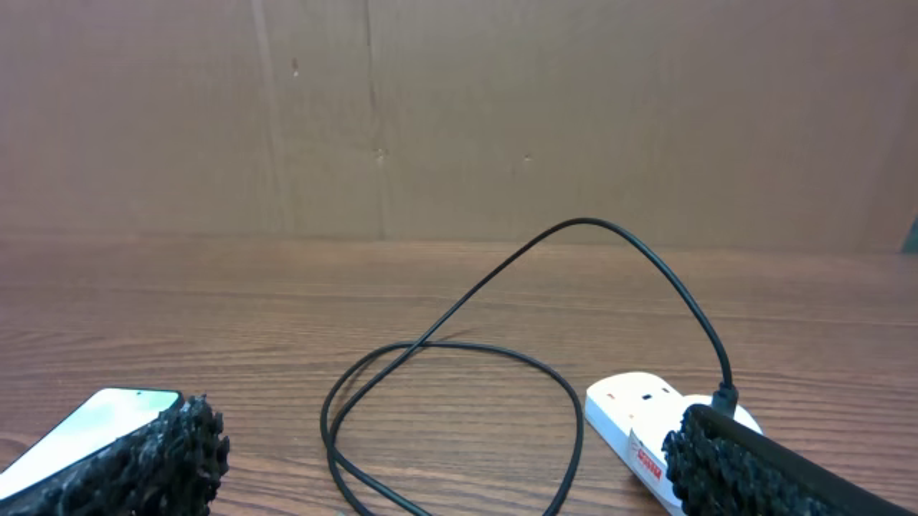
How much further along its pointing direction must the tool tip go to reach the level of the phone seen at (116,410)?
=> 19.4 centimetres
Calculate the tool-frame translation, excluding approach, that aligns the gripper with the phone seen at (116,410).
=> left by 25.6 centimetres, down by 17.9 centimetres
